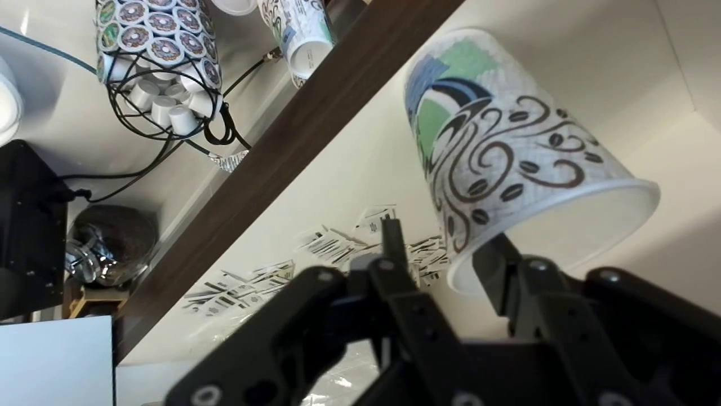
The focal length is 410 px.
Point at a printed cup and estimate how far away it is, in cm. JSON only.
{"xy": [524, 153], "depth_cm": 14.9}
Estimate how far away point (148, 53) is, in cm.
60.3
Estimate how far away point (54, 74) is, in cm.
82.4
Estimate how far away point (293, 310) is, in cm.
10.5
